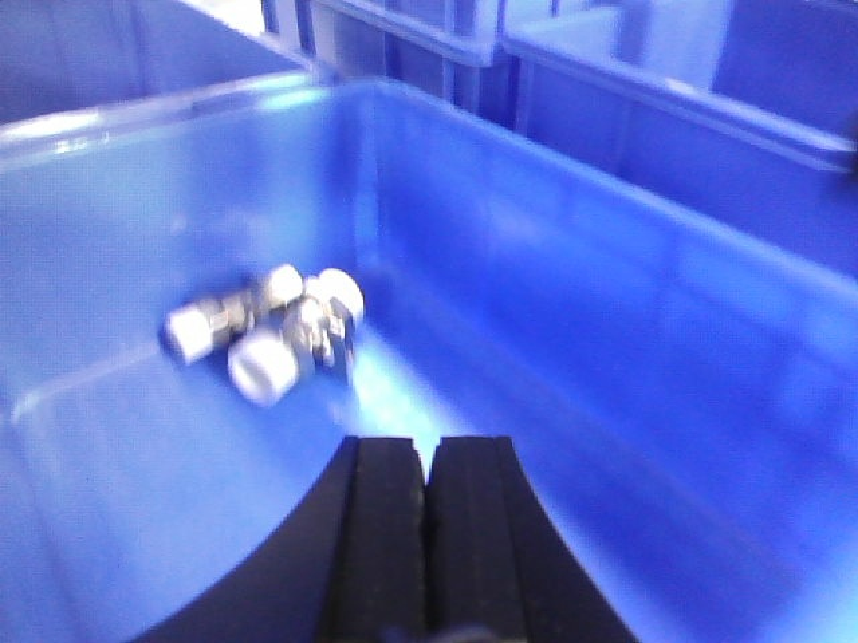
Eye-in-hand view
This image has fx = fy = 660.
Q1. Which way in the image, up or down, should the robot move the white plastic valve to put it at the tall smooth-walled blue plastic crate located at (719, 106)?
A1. up

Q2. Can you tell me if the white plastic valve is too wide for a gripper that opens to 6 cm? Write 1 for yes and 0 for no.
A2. 0

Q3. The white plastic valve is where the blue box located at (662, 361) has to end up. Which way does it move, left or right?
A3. left

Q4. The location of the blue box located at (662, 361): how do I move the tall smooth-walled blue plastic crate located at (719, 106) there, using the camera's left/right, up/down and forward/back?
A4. left: 7.1 cm / down: 16.1 cm / back: 9.2 cm

